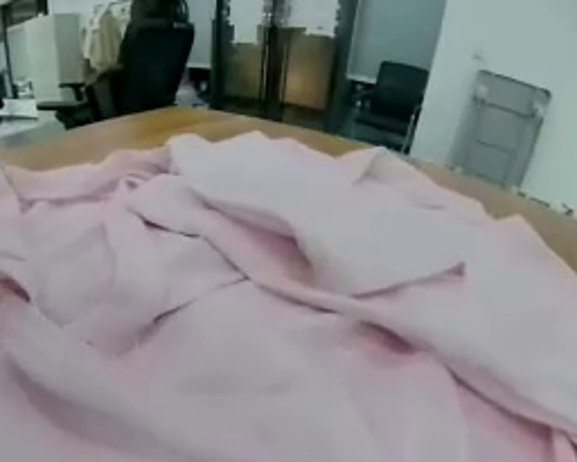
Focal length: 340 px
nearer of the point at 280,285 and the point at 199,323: the point at 199,323
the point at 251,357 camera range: 6.5 inches
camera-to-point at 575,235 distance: 17.2 inches
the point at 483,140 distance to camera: 115.5 inches
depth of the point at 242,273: 8.8 inches
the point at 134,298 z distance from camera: 7.4 inches
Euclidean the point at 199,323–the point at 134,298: 1.7 inches
